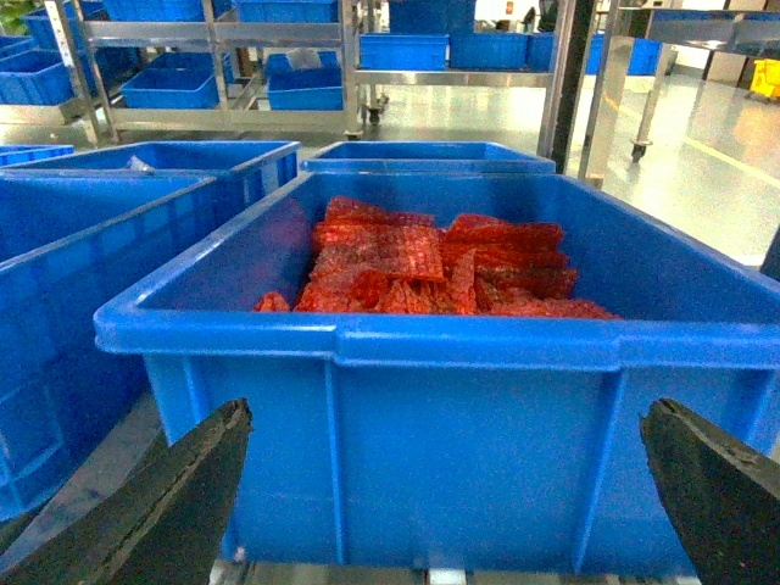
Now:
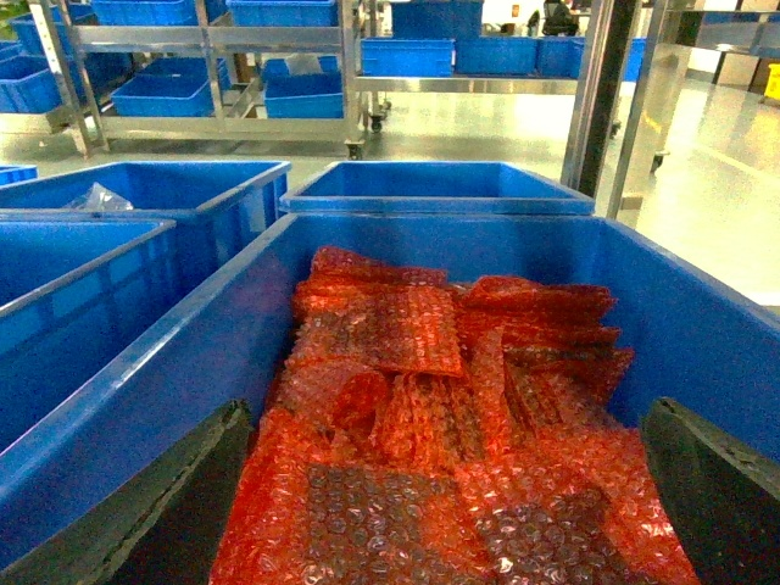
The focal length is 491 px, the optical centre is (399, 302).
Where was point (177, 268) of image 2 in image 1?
[215, 215]
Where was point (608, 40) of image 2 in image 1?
[573, 34]
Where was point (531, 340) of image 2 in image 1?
[498, 262]
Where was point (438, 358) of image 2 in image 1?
[425, 268]
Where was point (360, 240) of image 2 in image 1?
[364, 193]
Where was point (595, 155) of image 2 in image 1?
[564, 134]
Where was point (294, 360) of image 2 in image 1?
[316, 272]
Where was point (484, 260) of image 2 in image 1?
[465, 210]
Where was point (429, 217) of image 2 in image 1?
[420, 174]
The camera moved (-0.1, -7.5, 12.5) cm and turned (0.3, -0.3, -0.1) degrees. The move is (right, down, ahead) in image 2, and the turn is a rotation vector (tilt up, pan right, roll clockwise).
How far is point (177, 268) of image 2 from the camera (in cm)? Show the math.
In image 1: (215, 215)
Lens distortion: small
Without the rotation = (215, 215) rotated by (-0.3, 0.3, 0.1) degrees = (218, 217)
Shift in y = 217 − 268 = -51 px
Pixels from centre = 217 − 302 = -85 px
Depth = (focal length × move down − pixels from centre × move ahead) ÷ shift = (491 × (-7.5) − (-85) × 12.5) ÷ (-51) = (-3682.5 − (-1062.5)) ÷ (-51) = -2620 ÷ (-51) = 51.4 cm
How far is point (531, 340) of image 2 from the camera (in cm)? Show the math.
In image 1: (498, 262)
Lens distortion: small
Without the rotation = (498, 262) rotated by (-0.3, 0.3, 0.1) degrees = (501, 265)
Shift in y = 265 − 340 = -75 px
Pixels from centre = 265 − 302 = -37 px
Depth = (focal length × move down − pixels from centre × move ahead) ÷ shift = (491 × (-7.5) − (-37) × 12.5) ÷ (-75) = (-3682.5 − (-462.5)) ÷ (-75) = -3220 ÷ (-75) = 42.9 cm
